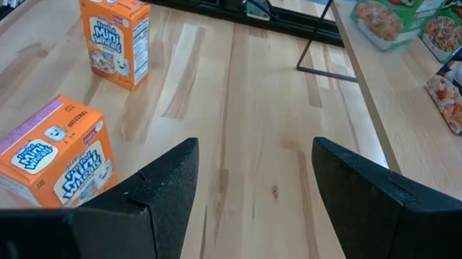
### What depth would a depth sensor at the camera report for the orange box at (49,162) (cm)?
18.8 centimetres.

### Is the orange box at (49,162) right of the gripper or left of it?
Left.

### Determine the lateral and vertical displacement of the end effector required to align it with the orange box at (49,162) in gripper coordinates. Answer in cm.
Left 14.1 centimetres, down 4.7 centimetres.

